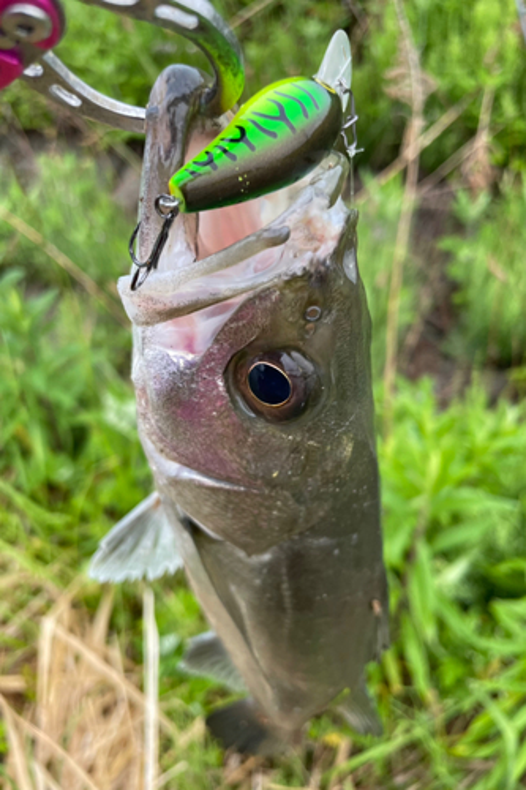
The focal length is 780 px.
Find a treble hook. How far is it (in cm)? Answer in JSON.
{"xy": [158, 240], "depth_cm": 18.2}
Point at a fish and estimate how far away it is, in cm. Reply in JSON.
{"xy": [256, 441], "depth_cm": 21.8}
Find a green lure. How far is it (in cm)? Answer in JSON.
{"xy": [261, 147], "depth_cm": 16.3}
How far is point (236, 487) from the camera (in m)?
0.23
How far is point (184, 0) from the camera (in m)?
0.17
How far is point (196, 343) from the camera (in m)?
0.21
